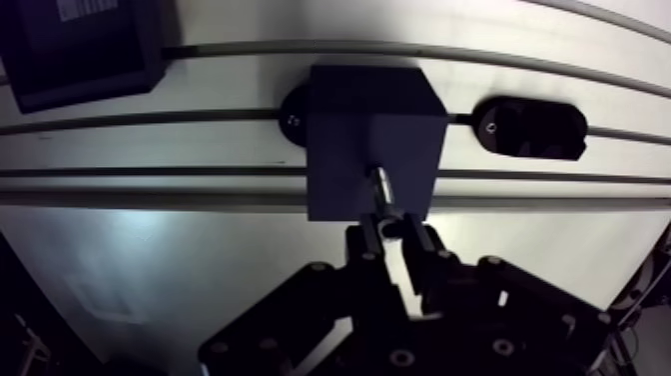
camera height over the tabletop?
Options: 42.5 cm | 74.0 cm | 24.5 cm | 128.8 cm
24.5 cm
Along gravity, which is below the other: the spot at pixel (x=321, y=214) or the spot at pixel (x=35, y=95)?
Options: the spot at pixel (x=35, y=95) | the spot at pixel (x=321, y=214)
the spot at pixel (x=35, y=95)
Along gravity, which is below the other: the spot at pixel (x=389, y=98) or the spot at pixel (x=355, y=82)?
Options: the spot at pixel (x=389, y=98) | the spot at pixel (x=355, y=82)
the spot at pixel (x=355, y=82)
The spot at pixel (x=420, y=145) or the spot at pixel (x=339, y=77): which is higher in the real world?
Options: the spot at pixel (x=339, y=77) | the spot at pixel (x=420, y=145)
the spot at pixel (x=420, y=145)
